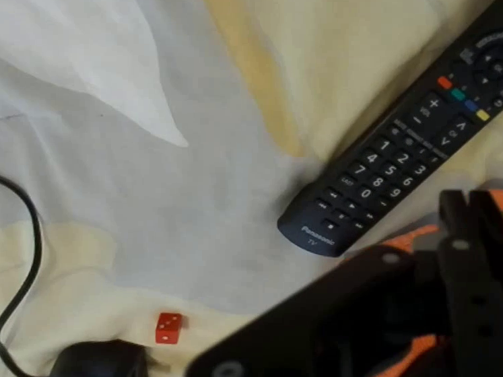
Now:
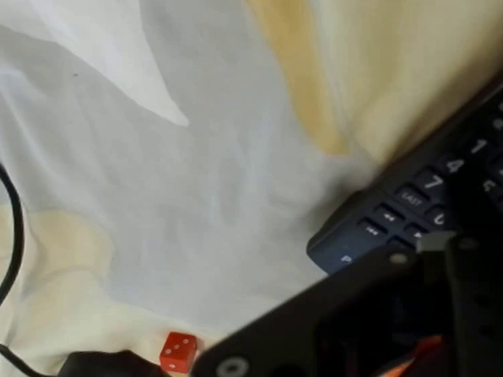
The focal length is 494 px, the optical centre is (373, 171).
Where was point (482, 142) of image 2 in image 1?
[386, 142]
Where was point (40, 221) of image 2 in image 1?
[54, 231]
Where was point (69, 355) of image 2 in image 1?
[63, 349]
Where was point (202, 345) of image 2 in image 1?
[187, 320]
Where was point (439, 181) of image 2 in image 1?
[363, 168]
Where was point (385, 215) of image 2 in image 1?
[331, 194]
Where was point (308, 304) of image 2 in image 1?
on the gripper
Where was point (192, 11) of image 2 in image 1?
[197, 71]
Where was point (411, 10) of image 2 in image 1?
[340, 68]
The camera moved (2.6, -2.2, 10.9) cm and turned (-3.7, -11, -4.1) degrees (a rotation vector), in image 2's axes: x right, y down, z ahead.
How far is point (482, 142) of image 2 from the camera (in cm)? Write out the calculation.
Same point in image 1: (386, 142)
Lens distortion: small
Without the rotation = (386, 142) rotated by (3.7, 11, 4.1) degrees = (486, 113)
Disparity in y = 113 − 142 = -29 px
Pixels from centre = 113 − 171 = -58 px
Depth = (focal length × move down − pixels from centre × move ahead) / disparity = (494 × (-2.2) − (-58) × 10.9) / (-29) = (-1086.8 − (-632.2)) / (-29) = -454.6 / (-29) = 15.7 cm
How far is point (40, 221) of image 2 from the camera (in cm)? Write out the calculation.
Same point in image 1: (54, 231)
Lens distortion: small
Without the rotation = (54, 231) rotated by (3.7, 11, 4.1) degrees = (174, 177)
Disparity in x = 174 − 40 = 134 px
Pixels from centre = 174 − 373 = -199 px
Depth = (focal length × move right − pixels from centre × move ahead) / disparity = (494 × 2.6 − (-199) × 10.9) / 134 = (1284.4 − (-2169.1)) / 134 = 3453.5 / 134 = 25.8 cm
